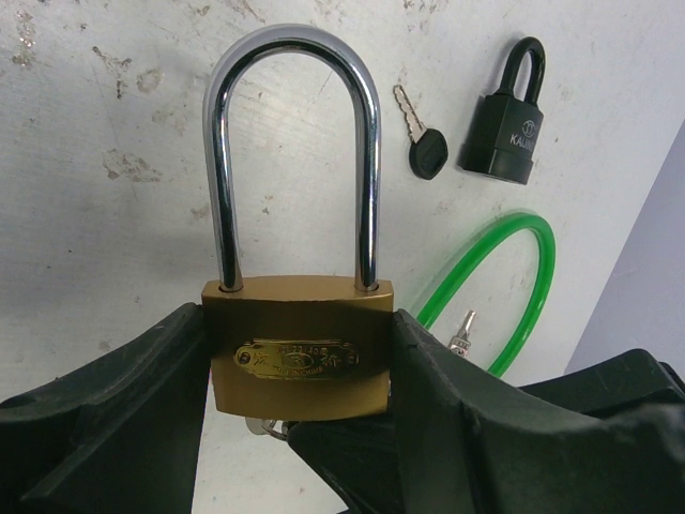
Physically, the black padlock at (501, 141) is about 9.0 centimetres in length.
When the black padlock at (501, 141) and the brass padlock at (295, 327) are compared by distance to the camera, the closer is the brass padlock.
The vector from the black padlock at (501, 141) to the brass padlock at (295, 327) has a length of 21.1 centimetres.
